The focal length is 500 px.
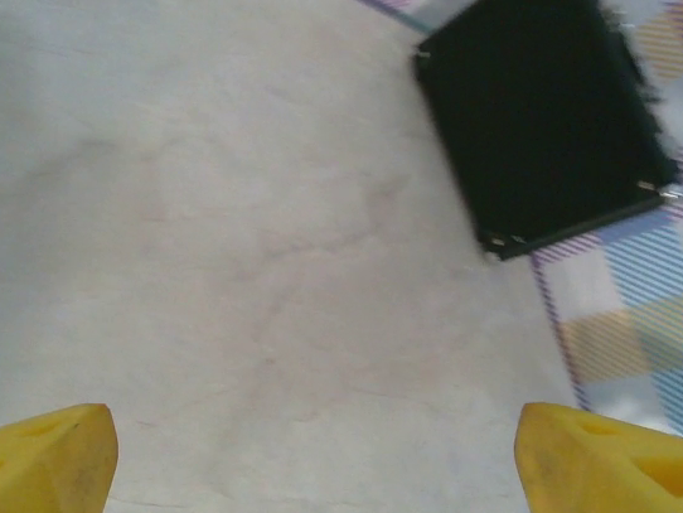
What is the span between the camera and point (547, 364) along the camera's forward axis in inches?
25.28

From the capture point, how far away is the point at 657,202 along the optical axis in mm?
482

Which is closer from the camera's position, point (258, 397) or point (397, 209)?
point (258, 397)

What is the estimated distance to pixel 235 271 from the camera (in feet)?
1.164

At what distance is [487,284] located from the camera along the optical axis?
23.73 inches

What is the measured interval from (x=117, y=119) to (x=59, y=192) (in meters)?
0.072

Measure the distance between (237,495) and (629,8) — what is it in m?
0.764

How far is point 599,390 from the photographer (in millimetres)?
709

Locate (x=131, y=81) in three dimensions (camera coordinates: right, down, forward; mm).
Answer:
(-152, -127, 345)

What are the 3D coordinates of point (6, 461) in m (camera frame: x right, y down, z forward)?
(-0.045, 0.028, 0.065)

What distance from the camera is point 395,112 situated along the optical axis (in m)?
0.589

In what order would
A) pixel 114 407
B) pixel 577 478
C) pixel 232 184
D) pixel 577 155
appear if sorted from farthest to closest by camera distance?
pixel 577 155
pixel 232 184
pixel 114 407
pixel 577 478

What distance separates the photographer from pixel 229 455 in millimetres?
307

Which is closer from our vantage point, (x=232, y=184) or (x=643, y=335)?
(x=232, y=184)

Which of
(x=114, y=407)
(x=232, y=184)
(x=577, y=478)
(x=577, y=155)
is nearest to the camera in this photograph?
(x=577, y=478)

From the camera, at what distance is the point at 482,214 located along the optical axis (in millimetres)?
600

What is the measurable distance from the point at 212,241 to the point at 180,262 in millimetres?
32

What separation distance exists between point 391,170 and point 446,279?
0.132 m

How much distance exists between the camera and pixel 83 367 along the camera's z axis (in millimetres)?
263

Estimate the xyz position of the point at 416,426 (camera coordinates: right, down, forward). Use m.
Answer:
(0.064, 0.147, 0.435)

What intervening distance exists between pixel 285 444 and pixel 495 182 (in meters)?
0.393

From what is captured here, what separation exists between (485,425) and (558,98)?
0.345m

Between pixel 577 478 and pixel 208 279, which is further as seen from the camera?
pixel 208 279
